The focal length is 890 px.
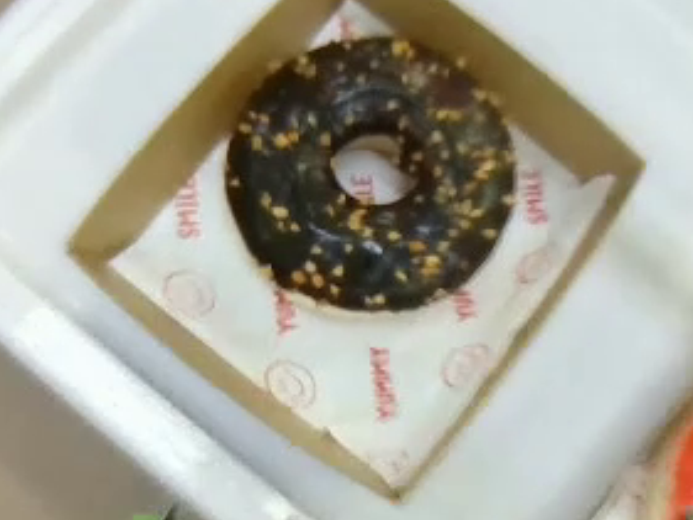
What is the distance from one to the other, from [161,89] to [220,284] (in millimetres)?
72

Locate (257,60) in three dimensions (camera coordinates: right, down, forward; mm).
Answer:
(-30, -66, 290)

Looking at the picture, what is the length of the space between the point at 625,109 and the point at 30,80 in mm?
213

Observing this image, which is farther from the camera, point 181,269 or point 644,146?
point 644,146

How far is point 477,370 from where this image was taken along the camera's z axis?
294 millimetres

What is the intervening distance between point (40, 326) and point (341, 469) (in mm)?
102

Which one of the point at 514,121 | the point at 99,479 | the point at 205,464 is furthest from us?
the point at 514,121

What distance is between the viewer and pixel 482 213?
10.64 inches

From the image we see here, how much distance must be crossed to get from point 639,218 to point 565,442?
8.6 cm

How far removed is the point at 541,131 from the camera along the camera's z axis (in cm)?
30.2

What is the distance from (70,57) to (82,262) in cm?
7.8

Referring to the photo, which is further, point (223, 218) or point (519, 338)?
point (223, 218)

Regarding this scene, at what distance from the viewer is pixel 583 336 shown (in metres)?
0.30

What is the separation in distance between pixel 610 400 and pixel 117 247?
174mm

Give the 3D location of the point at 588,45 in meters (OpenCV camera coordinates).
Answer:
(0.091, -0.082, 0.324)

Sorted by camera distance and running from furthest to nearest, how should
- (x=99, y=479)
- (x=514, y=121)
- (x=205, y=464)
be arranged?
(x=514, y=121) > (x=99, y=479) > (x=205, y=464)

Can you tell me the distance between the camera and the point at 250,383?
0.28 metres

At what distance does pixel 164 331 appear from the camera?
0.27 metres

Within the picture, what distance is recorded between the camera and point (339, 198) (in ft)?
0.89

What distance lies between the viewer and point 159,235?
292 millimetres

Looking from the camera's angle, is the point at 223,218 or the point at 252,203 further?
the point at 223,218

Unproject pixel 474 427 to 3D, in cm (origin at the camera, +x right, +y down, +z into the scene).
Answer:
(4.2, 5.6, 29.1)

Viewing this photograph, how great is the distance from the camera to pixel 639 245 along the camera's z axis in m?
0.31
